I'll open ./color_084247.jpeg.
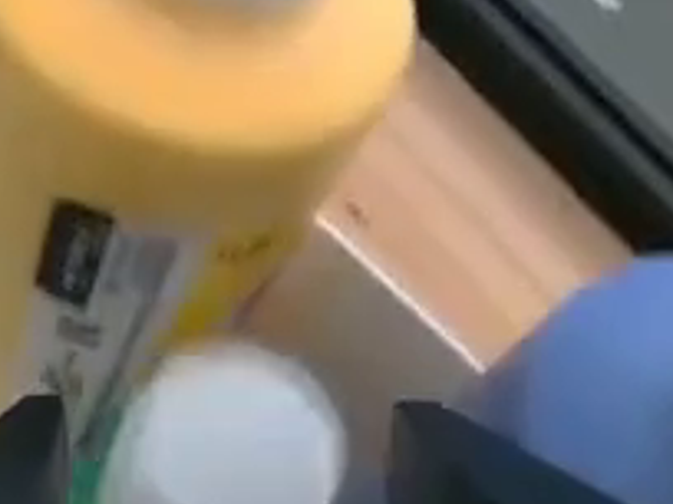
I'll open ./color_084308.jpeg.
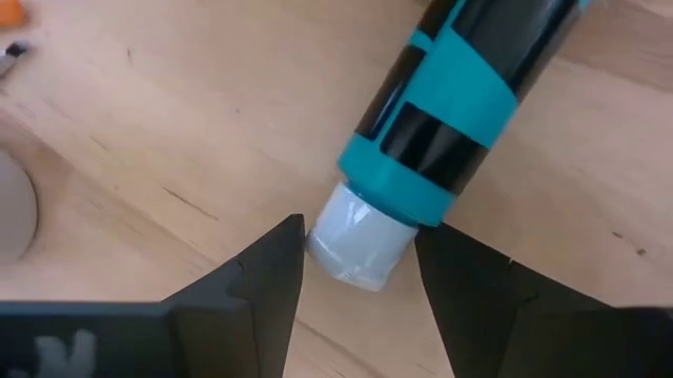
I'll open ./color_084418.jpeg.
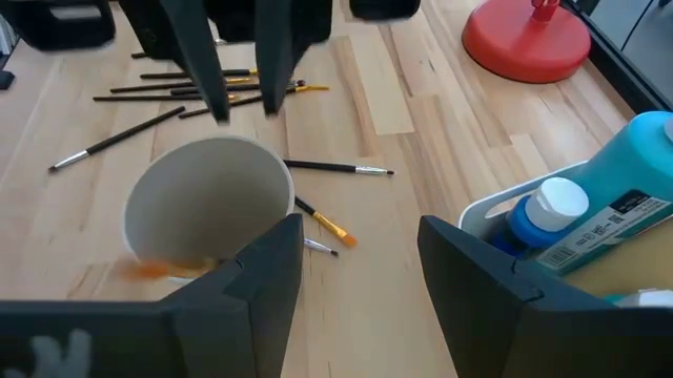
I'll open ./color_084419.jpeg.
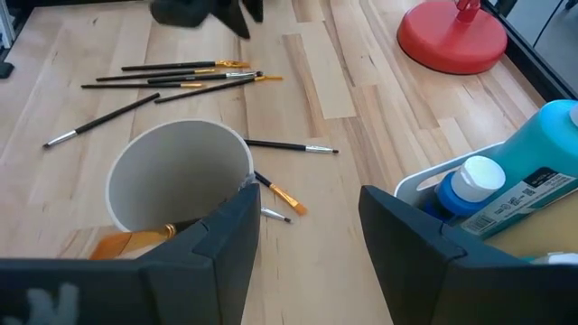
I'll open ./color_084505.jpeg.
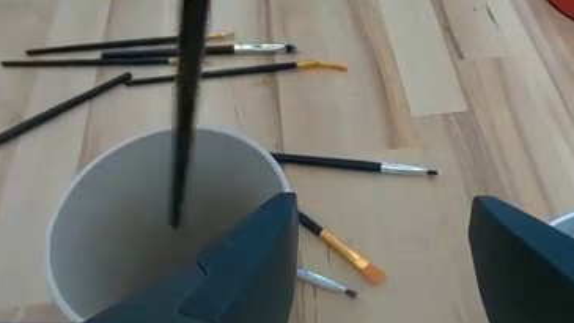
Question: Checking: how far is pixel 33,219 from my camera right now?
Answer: 13.2 inches

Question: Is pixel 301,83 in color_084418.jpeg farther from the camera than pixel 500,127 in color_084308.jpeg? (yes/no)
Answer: yes

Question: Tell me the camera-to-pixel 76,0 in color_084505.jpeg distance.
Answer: 18.2 inches

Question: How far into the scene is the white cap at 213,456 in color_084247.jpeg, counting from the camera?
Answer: 4.6 inches

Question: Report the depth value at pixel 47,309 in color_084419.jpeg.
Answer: 1.4 inches

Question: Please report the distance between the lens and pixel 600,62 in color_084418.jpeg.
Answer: 16.2 inches

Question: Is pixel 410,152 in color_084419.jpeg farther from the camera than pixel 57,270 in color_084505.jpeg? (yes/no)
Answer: yes

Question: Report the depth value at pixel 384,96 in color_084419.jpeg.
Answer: 14.9 inches

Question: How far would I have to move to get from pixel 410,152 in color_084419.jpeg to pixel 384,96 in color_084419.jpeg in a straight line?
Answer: 3.5 inches

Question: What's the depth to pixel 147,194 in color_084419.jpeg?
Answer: 8.1 inches

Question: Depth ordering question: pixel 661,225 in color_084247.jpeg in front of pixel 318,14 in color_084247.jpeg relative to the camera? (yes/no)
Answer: no

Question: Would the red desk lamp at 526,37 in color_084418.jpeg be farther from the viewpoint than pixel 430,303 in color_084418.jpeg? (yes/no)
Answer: yes

